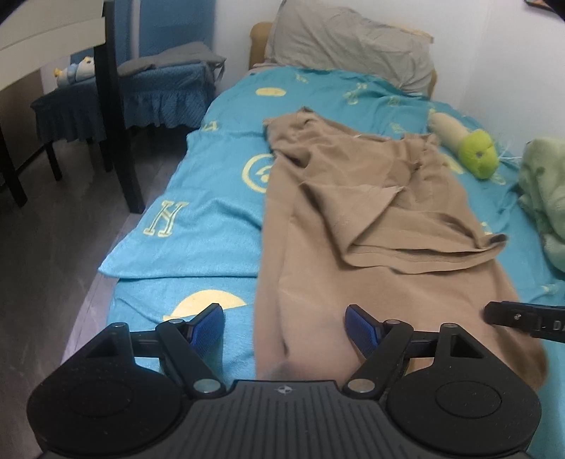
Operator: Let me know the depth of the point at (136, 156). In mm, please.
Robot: around 999 mm
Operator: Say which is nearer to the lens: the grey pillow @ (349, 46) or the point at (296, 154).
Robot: the point at (296, 154)
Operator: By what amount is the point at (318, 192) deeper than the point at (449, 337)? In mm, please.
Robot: around 131 mm
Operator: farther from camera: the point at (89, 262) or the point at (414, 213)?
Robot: the point at (89, 262)
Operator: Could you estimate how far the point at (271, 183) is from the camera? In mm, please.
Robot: around 248 mm
